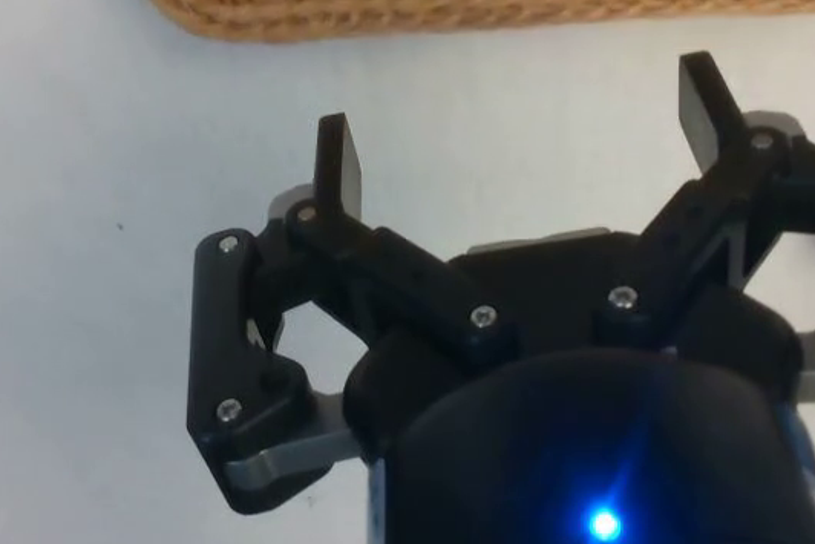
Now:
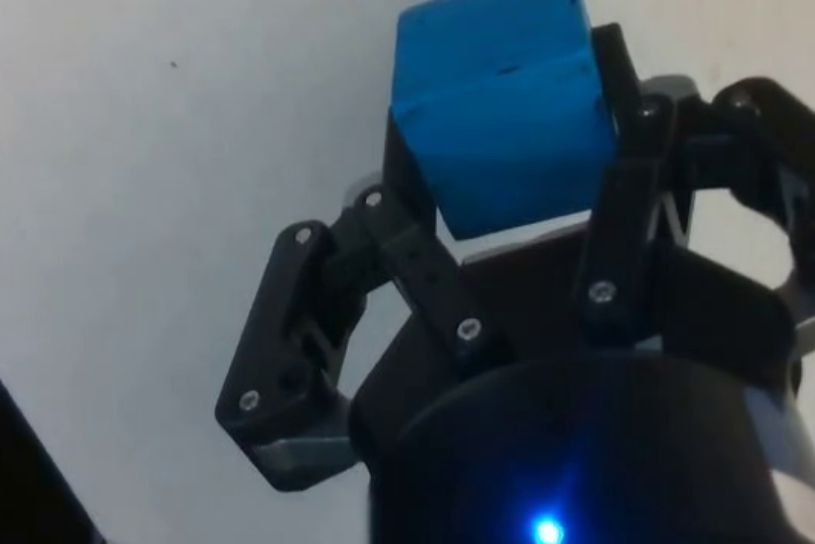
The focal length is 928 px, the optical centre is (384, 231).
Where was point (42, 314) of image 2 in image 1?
out of view
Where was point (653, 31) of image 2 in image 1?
[550, 205]
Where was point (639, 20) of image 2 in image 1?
[539, 197]
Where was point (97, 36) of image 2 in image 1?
[43, 201]
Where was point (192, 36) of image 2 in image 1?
[138, 202]
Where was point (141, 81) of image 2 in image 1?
[85, 239]
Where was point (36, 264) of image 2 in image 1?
out of view
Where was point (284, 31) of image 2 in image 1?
[226, 199]
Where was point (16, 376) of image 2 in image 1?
out of view
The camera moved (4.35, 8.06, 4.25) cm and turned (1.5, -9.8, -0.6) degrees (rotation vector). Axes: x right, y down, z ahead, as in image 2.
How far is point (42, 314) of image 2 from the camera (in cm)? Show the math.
In image 1: out of view, so can't triangulate
Depth by eye ≈ 50.1 cm
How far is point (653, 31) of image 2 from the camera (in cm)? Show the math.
In image 1: (550, 205)
Lens distortion: small
Corrected for the turn = (550, 205) rotated by (-1.5, 9.8, 0.6) degrees = (721, 231)
Disparity in y = 231 − 31 = 200 px
Pixels from centre = 231 − 231 = 0 px
Depth = (focal length × move down − pixels from centre × move ahead) / disparity = (928 × 8.06 − 0 × 4.25) / 200 = (7479.68 − 0) / 200 = 7479.68 / 200 = 37.4 cm
